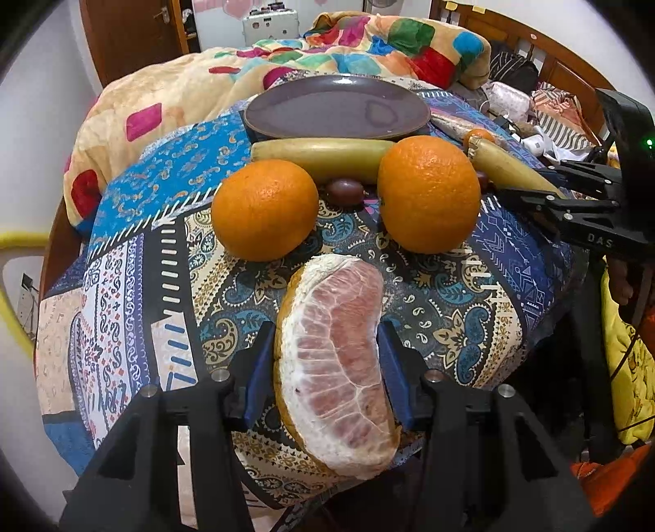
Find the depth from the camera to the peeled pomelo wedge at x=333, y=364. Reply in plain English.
Somewhere near 9.7 cm.

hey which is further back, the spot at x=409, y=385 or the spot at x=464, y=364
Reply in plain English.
The spot at x=464, y=364 is more distant.

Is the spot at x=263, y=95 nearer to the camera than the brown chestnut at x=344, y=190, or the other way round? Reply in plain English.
The brown chestnut at x=344, y=190 is the nearer one.

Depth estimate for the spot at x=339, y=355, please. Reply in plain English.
It's roughly 10.0 cm from the lens.

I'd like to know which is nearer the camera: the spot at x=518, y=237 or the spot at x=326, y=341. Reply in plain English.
The spot at x=326, y=341 is nearer the lens.

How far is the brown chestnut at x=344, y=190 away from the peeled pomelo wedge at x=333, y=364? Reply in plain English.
Approximately 10.9 cm.

